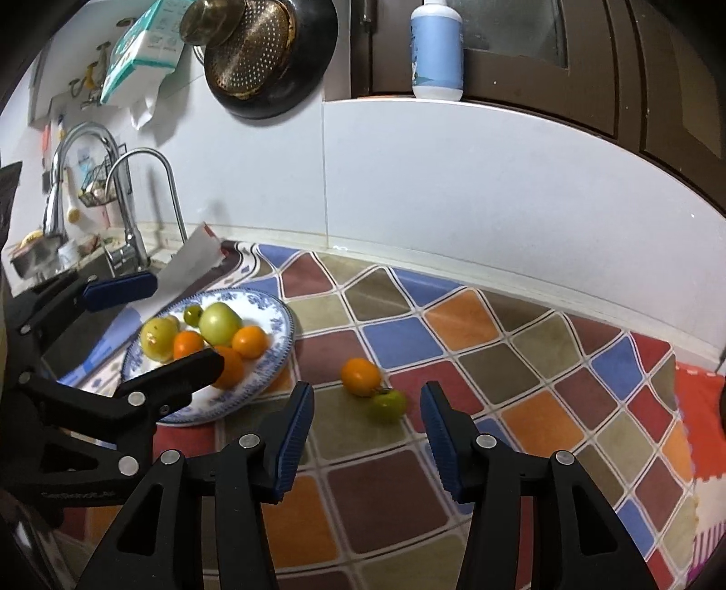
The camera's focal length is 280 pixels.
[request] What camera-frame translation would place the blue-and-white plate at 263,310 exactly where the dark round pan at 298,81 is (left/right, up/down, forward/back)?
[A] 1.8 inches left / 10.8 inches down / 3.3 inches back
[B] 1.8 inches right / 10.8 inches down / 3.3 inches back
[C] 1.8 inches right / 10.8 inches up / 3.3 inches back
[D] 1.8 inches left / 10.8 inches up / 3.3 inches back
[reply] [C] 1.8 inches right / 10.8 inches up / 3.3 inches back
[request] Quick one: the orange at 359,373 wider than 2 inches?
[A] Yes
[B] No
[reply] [B] No
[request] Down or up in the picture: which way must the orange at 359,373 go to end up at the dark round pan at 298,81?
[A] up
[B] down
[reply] [A] up
